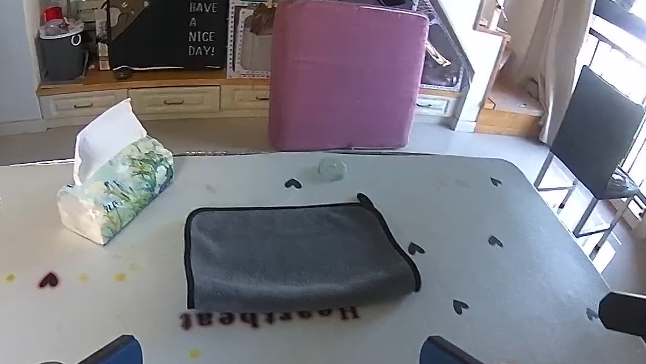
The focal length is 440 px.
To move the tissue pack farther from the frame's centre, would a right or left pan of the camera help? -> right
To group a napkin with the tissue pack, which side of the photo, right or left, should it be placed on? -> left
